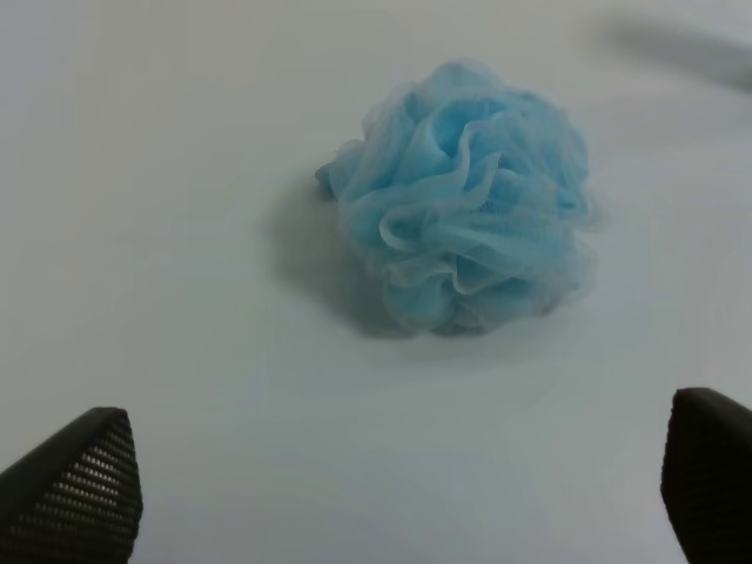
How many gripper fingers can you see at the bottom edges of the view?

Two fingers

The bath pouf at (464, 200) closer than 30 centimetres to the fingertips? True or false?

True

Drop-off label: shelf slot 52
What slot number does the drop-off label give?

Slot 52

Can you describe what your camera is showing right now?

A light blue mesh bath pouf sits on a plain white surface, with two dark gripper fingers at the lower corners and a blurry grey shape at the upper right.

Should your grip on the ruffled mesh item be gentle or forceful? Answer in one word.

Gentle

